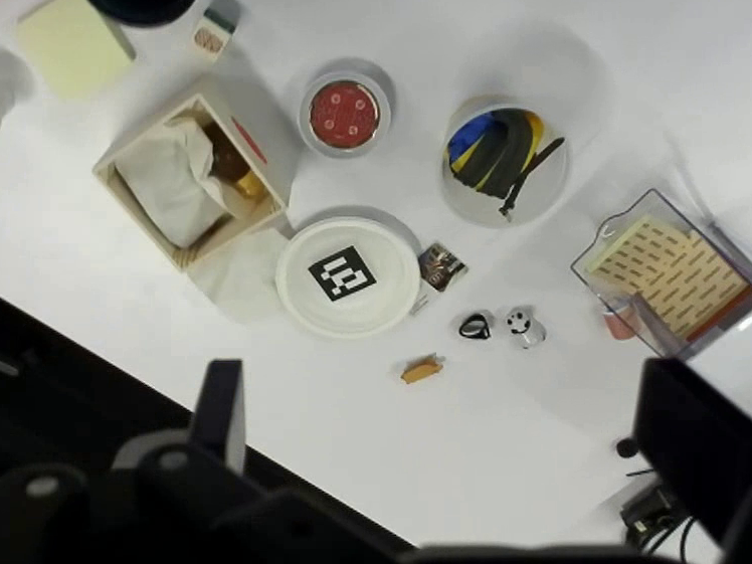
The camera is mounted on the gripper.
Prompt: Which horizontal direction in the camera image points from the white lid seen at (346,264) toward the panda figurine: right or left?
Response: right

Prompt: Turned a quarter turn counterclockwise, would the panda figurine sit above the white lid in the picture?
Response: yes

